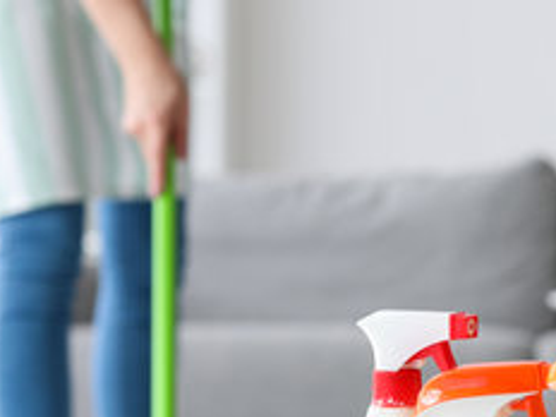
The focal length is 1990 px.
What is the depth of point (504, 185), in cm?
441.9
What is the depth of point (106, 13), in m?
2.206
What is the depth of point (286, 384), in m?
3.678
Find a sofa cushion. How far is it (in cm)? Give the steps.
Location: (272, 379)
Opposite edges: (75, 399), (530, 355)
Size in pixels = sqrt((530 - 75)^2 + (399 - 355)^2) = 457 px
Real size: about 85.1 cm
Depth = focal length * real size / size in pixels = 1990 * 85.1 / 457 = 370.6 cm
